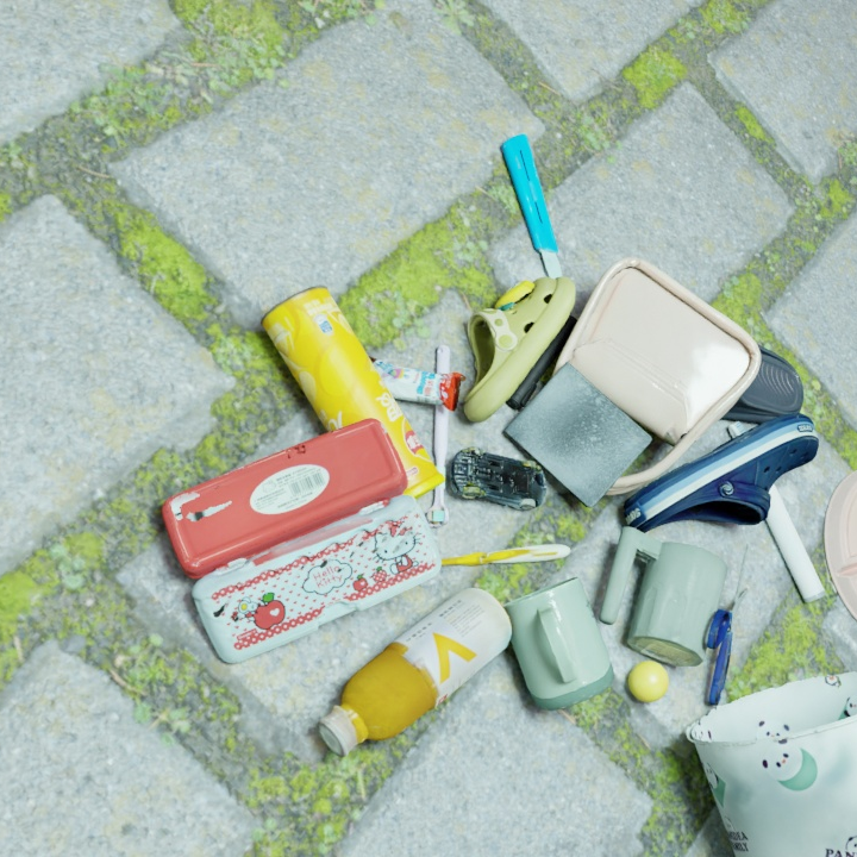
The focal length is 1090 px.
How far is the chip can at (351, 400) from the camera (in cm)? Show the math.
Opposite edges: (290, 297), (415, 498)
Actual size parallel to the image plane ≈ 21.7 cm
Size in the image = √((415 - 290)² + (498 - 297)²) = 237 px
Distance = focal length × actual size / size in the image = 1090 × 21.7 / 237 = 99.8 cm
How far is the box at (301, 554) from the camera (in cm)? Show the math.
Opposite edges: (191, 596), (417, 503)
Actual size parallel to the image plane ≈ 20.6 cm
Size in the image = √((417 - 191)² + (596 - 503)²) = 244 px
Distance = focal length × actual size / size in the image = 1090 × 20.6 / 244 = 92.0 cm
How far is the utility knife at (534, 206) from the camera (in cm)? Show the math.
Opposite edges: (513, 136), (551, 278)
Actual size parallel to the image plane ≈ 16.3 cm
Size in the image = √((551 - 513)² + (278 - 136)²) = 147 px
Distance = focal length × actual size / size in the image = 1090 × 16.3 / 147 = 120.9 cm
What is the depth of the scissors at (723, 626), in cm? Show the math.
Opposite edges: (747, 545), (718, 705)
Actual size parallel to the image plane ≈ 16.9 cm
Size in the image = √((747 - 718)² + (705 - 545)²) = 163 px
Distance = focal length × actual size / size in the image = 1090 × 16.9 / 163 = 113.0 cm
